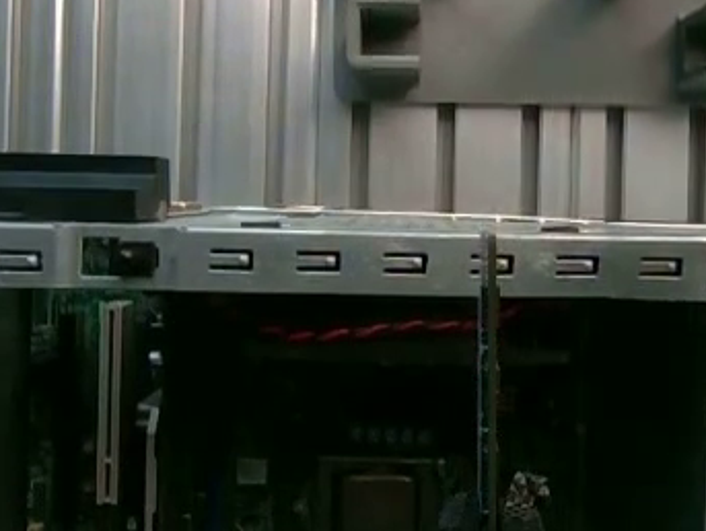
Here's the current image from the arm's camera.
lens-to-spot at (336,186) distance:
377 millimetres
the spot at (134,29) depth from viewpoint:
378 millimetres
Euclidean the spot at (336,186)–the spot at (134,29):
117 millimetres
estimated depth of the spot at (567,243):
205 millimetres
depth to the spot at (103,73):
381 millimetres
depth to the spot at (233,264):
212 millimetres
depth to the spot at (371,437):
367 millimetres
distance between the spot at (233,264) and the spot at (371,437):
177 millimetres
